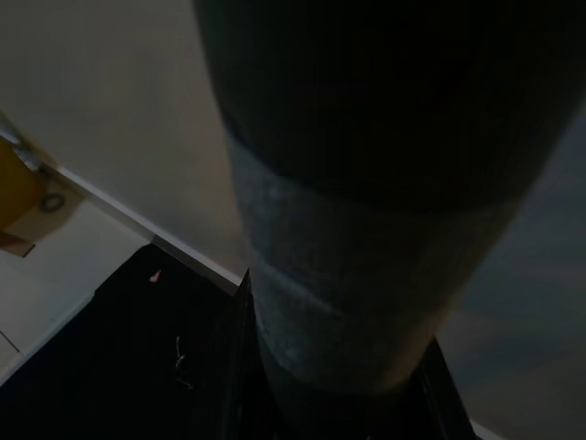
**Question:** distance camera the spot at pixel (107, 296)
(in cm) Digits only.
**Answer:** 78.9

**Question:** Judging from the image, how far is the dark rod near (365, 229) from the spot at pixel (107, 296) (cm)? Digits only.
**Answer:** 86.3

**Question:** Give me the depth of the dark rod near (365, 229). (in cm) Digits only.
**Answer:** 4.6

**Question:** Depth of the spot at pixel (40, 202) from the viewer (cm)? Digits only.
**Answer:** 93.2

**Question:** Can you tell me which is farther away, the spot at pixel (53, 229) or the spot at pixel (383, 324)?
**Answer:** spot at pixel (53, 229)

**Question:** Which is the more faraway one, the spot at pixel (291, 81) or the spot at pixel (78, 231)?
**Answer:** spot at pixel (78, 231)

